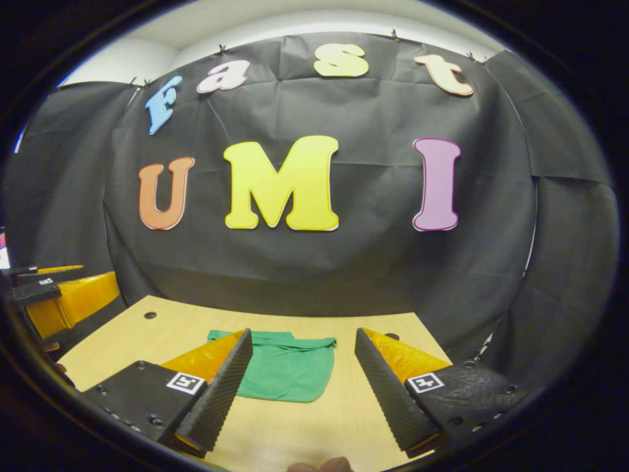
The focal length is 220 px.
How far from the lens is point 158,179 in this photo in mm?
606

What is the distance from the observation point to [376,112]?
53.5 centimetres

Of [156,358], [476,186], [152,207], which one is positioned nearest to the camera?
[156,358]

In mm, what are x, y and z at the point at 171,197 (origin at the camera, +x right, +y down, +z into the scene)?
(-509, -161, 611)

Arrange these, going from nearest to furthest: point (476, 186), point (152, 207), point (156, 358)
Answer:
point (156, 358) < point (476, 186) < point (152, 207)

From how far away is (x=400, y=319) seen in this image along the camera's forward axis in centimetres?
65.7

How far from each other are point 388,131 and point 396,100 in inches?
6.35

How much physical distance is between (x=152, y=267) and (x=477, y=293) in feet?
4.022

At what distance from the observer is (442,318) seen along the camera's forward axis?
603 mm

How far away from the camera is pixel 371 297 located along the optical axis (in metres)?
0.649

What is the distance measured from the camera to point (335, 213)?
0.575 metres

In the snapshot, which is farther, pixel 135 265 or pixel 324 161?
pixel 135 265

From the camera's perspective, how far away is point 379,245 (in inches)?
22.66

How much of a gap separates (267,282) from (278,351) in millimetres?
242

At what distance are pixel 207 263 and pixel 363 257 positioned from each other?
0.502 metres

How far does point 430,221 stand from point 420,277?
0.707ft

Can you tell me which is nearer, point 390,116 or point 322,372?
point 322,372

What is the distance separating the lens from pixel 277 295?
2.132ft

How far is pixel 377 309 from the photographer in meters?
0.675

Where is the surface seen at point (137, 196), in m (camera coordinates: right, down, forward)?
(-0.722, -0.194, 0.615)

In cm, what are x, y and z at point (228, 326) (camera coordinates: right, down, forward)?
(-27.8, 33.5, 58.7)

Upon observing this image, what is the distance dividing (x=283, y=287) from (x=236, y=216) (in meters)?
0.291
